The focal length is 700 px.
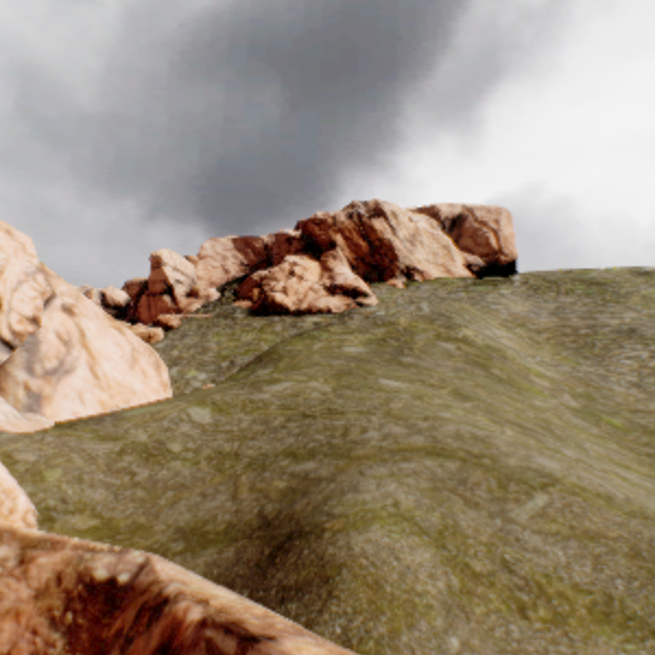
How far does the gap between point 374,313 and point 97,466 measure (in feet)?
165

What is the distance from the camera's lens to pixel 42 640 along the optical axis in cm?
875

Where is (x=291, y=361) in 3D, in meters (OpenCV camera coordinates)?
(-1.55, 1.32, 28.31)

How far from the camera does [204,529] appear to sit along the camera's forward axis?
42.2ft

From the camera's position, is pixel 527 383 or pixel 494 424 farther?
pixel 527 383

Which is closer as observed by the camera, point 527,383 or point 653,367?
point 527,383

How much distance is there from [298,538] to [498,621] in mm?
3355

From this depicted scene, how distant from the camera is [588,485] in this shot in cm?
1365

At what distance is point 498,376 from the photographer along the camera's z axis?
96.6ft

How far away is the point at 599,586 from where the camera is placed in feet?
34.1

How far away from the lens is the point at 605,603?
10006 mm

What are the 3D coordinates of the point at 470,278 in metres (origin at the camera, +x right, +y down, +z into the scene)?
(14.99, -5.39, 75.92)

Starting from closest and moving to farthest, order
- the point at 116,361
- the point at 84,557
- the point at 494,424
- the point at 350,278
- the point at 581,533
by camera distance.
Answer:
1. the point at 84,557
2. the point at 581,533
3. the point at 494,424
4. the point at 116,361
5. the point at 350,278

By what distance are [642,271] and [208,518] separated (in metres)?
74.3

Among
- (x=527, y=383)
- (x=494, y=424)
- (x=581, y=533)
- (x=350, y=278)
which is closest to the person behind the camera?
(x=581, y=533)

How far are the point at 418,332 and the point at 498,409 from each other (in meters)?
11.6

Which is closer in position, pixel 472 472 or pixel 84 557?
pixel 84 557

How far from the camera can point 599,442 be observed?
2381 centimetres

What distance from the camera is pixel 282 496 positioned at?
530 inches

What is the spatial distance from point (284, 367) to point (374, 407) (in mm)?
8709

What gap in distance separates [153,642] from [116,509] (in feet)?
24.6

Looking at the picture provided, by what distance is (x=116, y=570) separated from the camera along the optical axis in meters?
9.76

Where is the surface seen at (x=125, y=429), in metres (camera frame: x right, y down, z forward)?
(-5.61, 2.77, 18.99)
